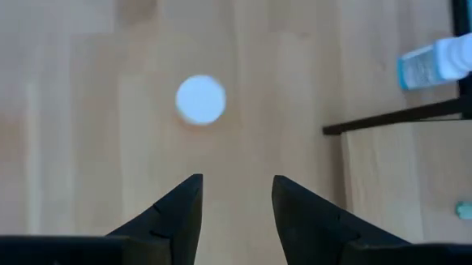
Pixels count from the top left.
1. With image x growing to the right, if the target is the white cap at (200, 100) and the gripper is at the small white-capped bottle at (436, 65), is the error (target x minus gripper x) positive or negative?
Negative
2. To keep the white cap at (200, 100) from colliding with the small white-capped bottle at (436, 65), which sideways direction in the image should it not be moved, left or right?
Right
